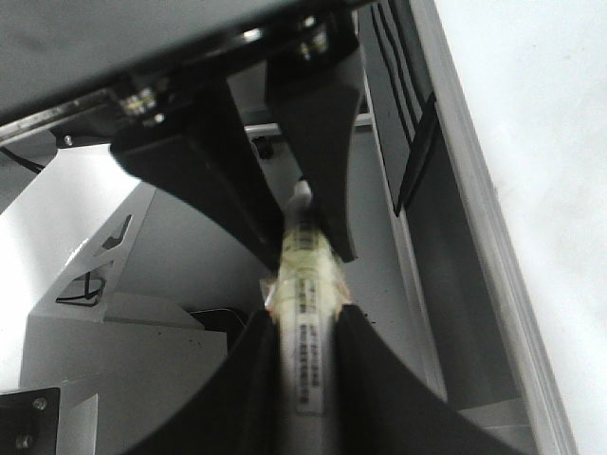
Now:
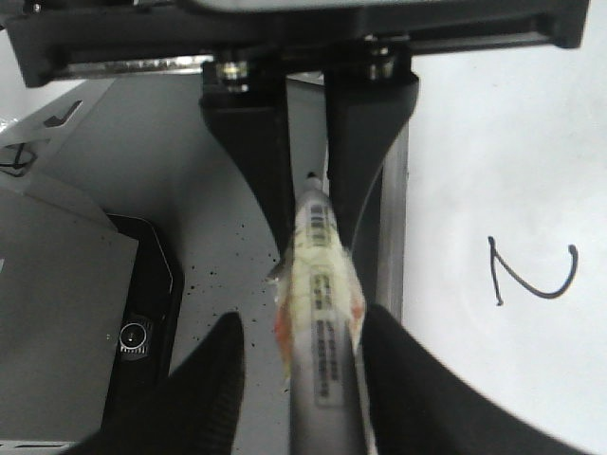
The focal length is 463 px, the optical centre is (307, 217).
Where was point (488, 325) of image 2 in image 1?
out of view
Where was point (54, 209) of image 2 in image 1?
[137, 326]
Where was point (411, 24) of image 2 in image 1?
moved
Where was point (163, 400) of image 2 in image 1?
on the gripper
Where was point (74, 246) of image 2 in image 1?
[164, 358]
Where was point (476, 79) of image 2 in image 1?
[543, 57]
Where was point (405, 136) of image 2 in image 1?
[476, 148]
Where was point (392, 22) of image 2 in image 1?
moved
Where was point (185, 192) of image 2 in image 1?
[259, 271]
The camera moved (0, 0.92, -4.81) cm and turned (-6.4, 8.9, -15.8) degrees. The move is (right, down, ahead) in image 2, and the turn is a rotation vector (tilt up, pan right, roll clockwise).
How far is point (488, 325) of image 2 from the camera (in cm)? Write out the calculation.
Same point in image 1: out of view, so can't triangulate
Depth ~ 27.8 cm
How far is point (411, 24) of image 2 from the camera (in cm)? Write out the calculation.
Same point in image 1: it moved, so can't triangulate
Depth ~ 12.5 cm
